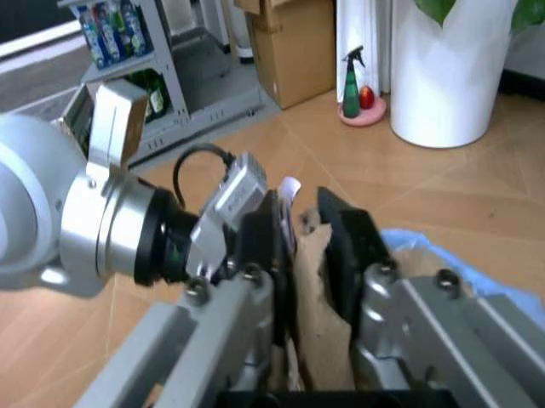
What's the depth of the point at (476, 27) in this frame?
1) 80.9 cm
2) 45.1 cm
1) 80.9 cm
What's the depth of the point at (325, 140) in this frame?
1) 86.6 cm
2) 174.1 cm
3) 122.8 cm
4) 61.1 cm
3) 122.8 cm
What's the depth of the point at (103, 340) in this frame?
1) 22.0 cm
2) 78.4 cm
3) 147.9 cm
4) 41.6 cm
2) 78.4 cm
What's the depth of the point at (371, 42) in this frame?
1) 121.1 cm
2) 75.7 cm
1) 121.1 cm
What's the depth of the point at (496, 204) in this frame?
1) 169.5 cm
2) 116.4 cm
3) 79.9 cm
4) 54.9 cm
3) 79.9 cm
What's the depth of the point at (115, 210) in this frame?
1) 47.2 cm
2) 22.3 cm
2) 22.3 cm
